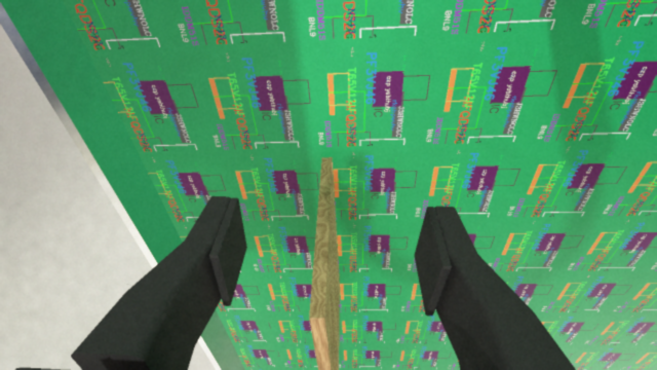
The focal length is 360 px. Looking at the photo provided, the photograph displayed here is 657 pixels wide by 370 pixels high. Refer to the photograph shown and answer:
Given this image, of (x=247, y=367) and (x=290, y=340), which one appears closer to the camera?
(x=290, y=340)

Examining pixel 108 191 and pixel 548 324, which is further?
pixel 548 324

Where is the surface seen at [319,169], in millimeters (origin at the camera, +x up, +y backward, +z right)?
(59, -1319, -32)

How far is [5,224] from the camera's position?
0.159m

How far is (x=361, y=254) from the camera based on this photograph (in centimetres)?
163.7

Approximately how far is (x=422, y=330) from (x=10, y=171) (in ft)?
7.284

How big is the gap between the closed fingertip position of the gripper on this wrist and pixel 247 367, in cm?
275.7

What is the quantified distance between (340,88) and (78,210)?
3.332 ft

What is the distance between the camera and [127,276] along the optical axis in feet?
0.599

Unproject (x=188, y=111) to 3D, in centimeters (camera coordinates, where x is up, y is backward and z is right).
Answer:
(24.3, -117.9, -46.3)

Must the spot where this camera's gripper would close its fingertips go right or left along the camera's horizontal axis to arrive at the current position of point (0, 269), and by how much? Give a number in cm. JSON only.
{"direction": "left", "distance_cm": 16.9}

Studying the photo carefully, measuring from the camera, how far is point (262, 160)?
130.3cm

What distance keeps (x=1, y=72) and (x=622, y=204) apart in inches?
70.00

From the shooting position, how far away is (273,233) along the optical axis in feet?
5.133

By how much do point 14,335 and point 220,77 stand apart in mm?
975

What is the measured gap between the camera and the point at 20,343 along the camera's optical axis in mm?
238

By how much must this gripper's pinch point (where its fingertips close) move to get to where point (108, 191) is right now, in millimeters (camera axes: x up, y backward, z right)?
(11, -27, -90)

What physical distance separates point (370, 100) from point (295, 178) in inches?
16.47

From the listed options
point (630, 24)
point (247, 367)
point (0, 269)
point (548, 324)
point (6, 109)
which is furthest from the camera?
point (247, 367)

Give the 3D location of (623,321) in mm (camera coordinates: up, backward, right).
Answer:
(-738, -1935, 1602)

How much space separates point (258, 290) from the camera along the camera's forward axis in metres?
1.861

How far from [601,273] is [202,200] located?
6.021 ft

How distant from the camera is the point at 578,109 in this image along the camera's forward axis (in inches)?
44.34

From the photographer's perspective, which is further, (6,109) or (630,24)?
(630,24)

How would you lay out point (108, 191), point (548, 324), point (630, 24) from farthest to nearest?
point (548, 324), point (630, 24), point (108, 191)

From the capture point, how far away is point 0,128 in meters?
0.125

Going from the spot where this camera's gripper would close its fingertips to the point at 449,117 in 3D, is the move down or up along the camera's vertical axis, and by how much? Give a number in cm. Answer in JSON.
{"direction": "up", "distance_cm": 23.3}
